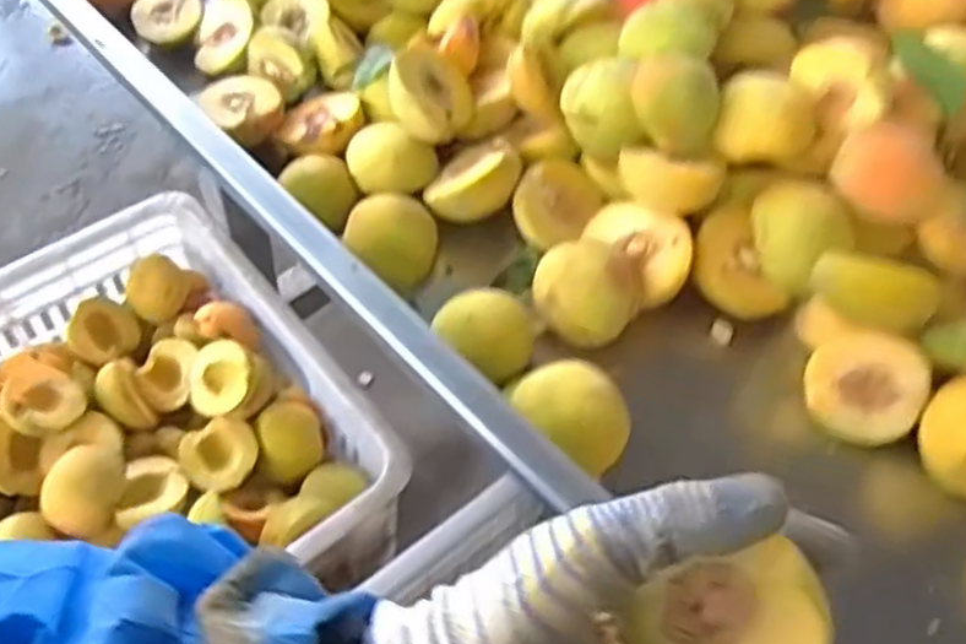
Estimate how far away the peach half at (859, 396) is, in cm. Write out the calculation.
Endpoints: (802, 388), (931, 388)
Actual span ~ 6.9 cm
Span in the image = 931 - 802 = 129 px
Focal length ~ 870 px
Depth = focal length * actual span / span in the image = 870 * 6.9 / 129 = 46.5 cm
